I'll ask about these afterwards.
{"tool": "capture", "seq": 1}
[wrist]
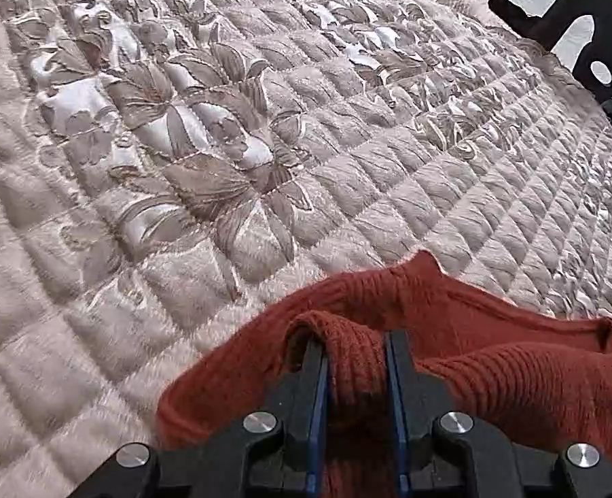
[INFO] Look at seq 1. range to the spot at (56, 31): 15.2 cm.
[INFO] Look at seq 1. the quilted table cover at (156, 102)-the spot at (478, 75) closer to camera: The quilted table cover at (156, 102).
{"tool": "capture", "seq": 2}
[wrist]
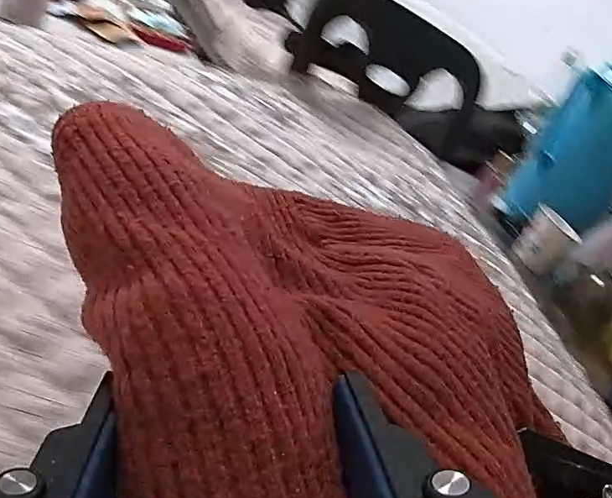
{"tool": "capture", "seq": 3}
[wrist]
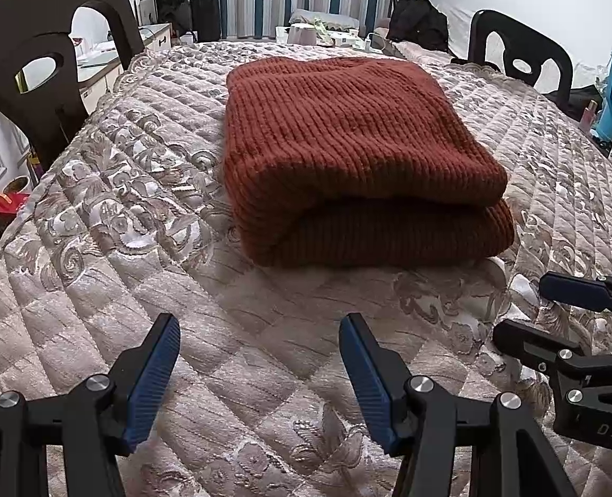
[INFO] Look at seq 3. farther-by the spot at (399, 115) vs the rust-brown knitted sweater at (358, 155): 2.5 cm.
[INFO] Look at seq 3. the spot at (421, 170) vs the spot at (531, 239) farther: The spot at (531, 239).
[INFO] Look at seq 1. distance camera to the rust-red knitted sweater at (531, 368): 14.5 cm.
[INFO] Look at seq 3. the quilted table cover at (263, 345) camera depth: 13.9 cm.
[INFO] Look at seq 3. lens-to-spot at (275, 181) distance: 13.7 cm.
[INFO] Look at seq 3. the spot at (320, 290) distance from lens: 16.3 cm.
